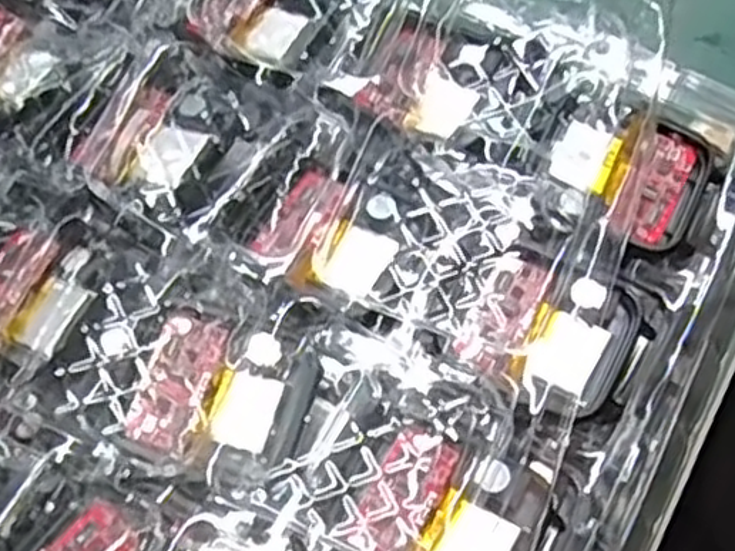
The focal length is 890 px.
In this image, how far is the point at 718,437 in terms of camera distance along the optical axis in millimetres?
471

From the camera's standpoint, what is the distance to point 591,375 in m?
0.206

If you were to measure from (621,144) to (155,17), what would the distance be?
0.123 metres

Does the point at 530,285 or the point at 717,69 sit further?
the point at 717,69

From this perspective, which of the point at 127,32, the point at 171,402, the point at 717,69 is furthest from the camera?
the point at 717,69

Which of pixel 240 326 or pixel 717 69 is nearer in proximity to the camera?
pixel 240 326

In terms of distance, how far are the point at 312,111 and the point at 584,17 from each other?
7.0cm

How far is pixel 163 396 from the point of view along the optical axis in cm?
20.3

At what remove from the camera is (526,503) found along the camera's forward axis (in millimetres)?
198

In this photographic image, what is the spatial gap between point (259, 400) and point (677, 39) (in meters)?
0.193

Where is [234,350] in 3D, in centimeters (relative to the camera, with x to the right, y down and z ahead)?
(-3.1, 1.7, 20.6)

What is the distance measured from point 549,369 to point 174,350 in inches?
3.42

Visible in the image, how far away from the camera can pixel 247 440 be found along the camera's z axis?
202 mm

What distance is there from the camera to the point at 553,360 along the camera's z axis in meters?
0.207

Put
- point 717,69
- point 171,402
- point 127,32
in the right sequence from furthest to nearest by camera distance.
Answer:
point 717,69 > point 127,32 > point 171,402

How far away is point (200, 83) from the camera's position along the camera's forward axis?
0.226 m

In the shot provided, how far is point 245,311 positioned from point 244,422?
0.083ft

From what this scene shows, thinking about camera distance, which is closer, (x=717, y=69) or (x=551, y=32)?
(x=551, y=32)

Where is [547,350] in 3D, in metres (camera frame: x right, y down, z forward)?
(0.043, 0.018, 0.208)

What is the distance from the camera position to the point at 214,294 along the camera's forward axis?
0.208 metres

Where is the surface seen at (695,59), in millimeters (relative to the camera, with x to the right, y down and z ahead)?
(112, -74, 297)

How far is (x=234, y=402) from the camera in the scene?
8.03 inches

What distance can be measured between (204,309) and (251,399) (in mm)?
24
